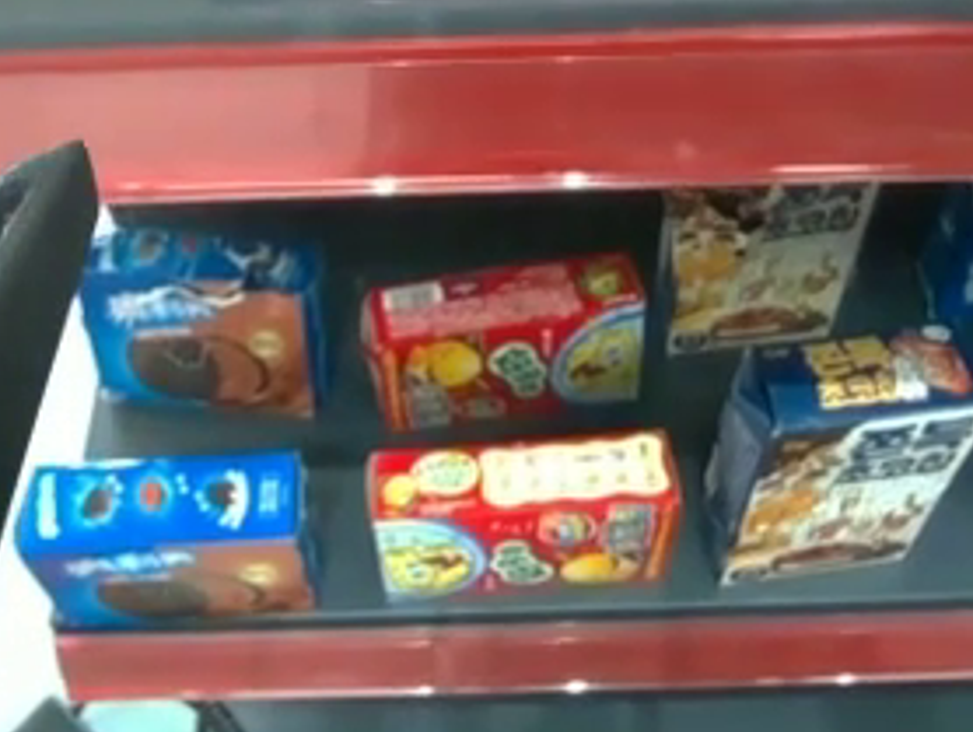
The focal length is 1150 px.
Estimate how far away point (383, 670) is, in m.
0.55
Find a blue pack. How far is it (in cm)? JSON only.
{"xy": [155, 541], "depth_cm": 49.2}
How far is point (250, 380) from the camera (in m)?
0.60
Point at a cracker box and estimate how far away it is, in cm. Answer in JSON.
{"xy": [523, 513], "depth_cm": 49.9}
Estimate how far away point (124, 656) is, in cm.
54.6
